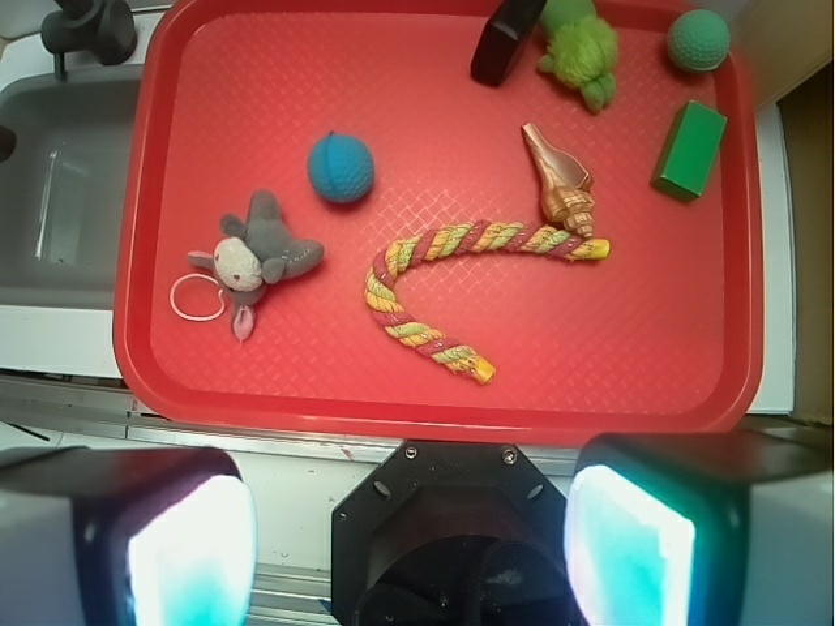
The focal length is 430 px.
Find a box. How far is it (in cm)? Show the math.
Pixel: (505, 37)
Opposite edges: (485, 28), (523, 47)
Apparent size = √((523 - 485)² + (47 - 28)²) = 42 px
True size ≈ 2.6 cm
Depth = focal length · true size / apparent size = 430 · 2.6 / 42 = 26.6 cm
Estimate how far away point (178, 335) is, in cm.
27.6
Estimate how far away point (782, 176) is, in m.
0.273
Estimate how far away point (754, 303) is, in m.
0.254
